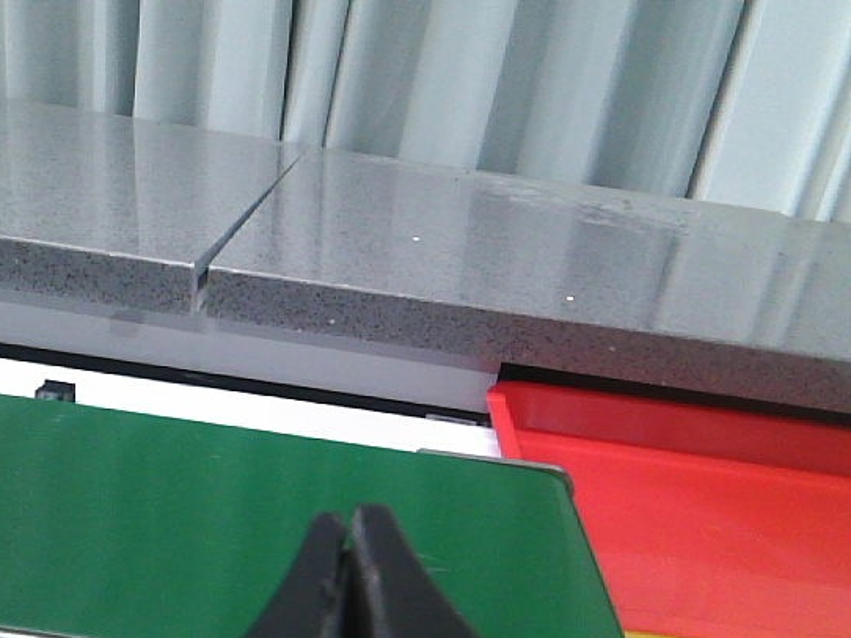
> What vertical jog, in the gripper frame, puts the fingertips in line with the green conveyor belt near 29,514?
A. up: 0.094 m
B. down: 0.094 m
B
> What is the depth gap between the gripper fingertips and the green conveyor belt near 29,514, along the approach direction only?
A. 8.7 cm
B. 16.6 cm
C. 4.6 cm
B
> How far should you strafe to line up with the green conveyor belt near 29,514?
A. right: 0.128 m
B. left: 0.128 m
B
